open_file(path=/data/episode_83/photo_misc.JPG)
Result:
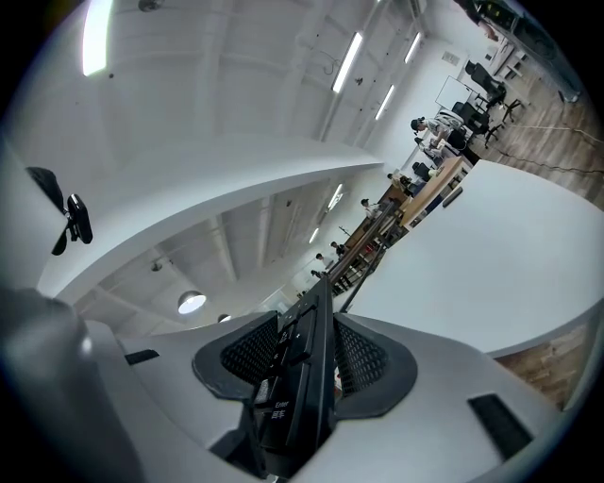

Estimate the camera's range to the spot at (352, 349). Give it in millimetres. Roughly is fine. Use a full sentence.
The camera is separated from the spot at (352, 349) by 70 mm.
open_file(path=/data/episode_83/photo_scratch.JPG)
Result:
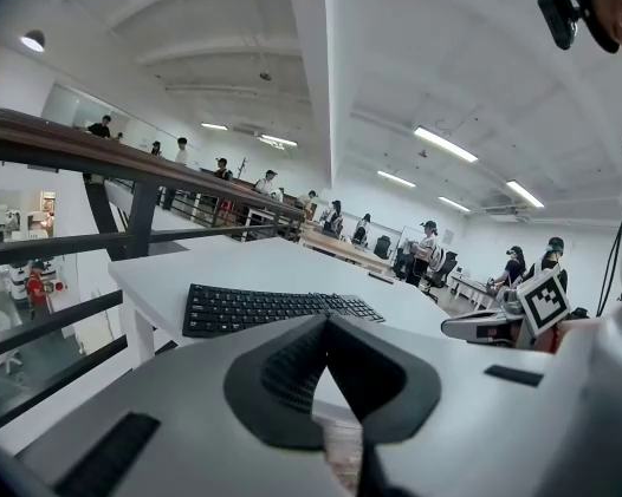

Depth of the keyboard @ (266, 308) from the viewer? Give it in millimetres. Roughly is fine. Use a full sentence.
Relative to the camera, the keyboard @ (266, 308) sits at a depth of 309 mm.
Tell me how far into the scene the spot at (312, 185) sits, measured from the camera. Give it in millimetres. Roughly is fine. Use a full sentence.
From the viewpoint of this photo, the spot at (312, 185) is 5628 mm away.
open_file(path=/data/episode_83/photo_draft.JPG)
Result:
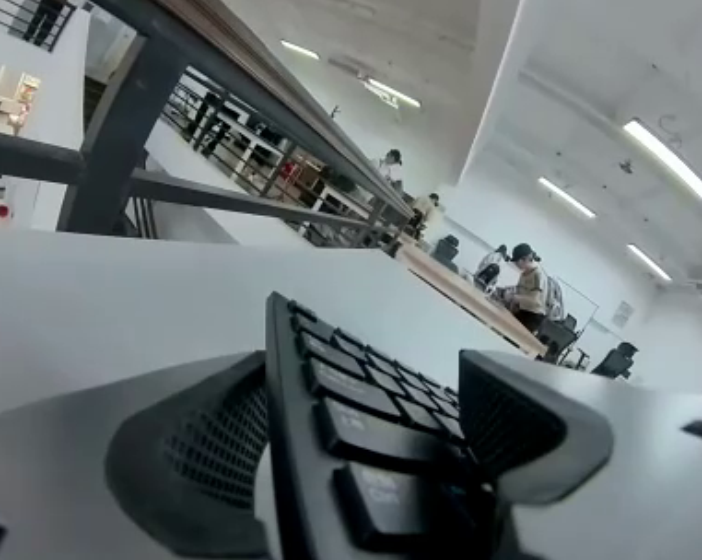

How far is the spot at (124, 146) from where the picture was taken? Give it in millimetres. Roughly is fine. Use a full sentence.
The range from the camera to the spot at (124, 146) is 209 mm.
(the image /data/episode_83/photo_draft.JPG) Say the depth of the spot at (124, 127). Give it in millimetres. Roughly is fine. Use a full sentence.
Relative to the camera, the spot at (124, 127) sits at a depth of 198 mm.
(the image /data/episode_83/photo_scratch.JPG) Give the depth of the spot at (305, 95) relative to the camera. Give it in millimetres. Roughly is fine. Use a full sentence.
Along the camera's viewing axis, the spot at (305, 95) is 2931 mm out.
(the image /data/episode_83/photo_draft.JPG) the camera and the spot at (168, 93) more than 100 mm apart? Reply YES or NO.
YES
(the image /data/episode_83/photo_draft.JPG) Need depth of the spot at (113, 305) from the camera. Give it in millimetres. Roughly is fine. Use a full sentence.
The spot at (113, 305) lies at roughly 156 mm from the camera.
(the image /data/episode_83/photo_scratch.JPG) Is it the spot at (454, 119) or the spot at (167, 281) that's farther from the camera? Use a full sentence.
In terms of distance to the camera, between the spot at (454, 119) and the spot at (167, 281) the larger belongs to the spot at (454, 119).
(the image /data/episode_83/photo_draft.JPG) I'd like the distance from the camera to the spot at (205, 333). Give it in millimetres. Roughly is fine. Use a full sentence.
From the lens, the spot at (205, 333) is about 196 mm away.
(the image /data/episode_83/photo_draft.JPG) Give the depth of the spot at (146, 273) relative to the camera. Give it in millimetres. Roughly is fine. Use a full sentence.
The depth of the spot at (146, 273) is 200 mm.
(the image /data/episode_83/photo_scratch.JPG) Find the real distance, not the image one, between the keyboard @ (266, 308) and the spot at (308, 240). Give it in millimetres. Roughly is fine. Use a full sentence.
The actual distance between the keyboard @ (266, 308) and the spot at (308, 240) is close to 1487 mm.
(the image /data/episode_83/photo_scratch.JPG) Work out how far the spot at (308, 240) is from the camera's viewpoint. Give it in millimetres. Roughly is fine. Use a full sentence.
Measured from the camera, the spot at (308, 240) is 1784 mm away.
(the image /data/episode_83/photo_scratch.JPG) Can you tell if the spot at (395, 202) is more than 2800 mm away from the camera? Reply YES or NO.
YES
